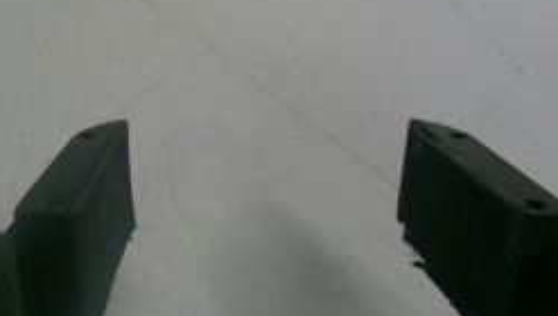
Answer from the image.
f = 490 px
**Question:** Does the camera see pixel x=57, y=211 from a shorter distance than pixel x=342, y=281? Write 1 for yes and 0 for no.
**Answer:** 1

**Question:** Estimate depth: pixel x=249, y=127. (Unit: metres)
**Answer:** 0.155

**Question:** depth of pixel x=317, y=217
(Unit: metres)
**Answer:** 0.142

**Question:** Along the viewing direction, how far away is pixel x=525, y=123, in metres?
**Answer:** 0.169

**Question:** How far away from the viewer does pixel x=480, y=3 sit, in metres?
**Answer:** 0.199

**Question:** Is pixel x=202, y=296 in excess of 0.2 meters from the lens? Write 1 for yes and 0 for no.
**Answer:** 0

